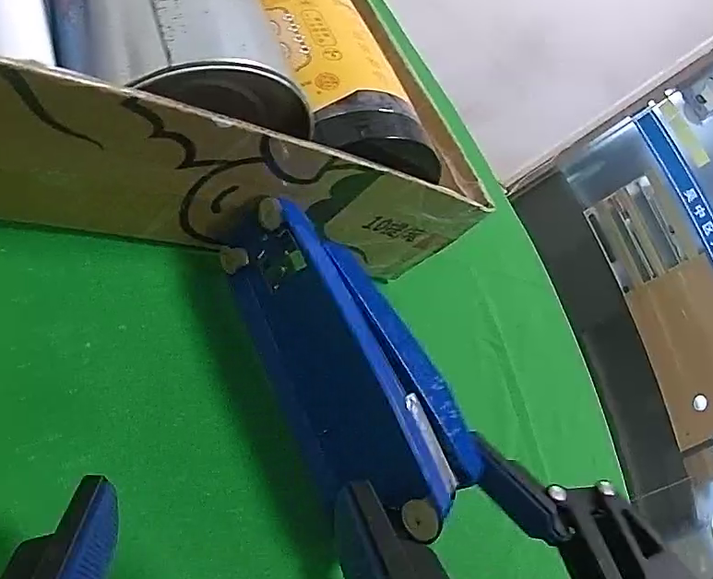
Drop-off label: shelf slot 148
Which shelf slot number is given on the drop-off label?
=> 148
Under 40 centimetres from the camera, the yellow can at (330,53)?
=> Yep
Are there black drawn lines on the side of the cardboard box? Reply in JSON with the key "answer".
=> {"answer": "yes"}
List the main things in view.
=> Cardboard box, cylindrical containers, blue stapler, gripper fingers
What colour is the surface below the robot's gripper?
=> Green
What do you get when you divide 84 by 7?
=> Dividing 84 by 7 gives 12.
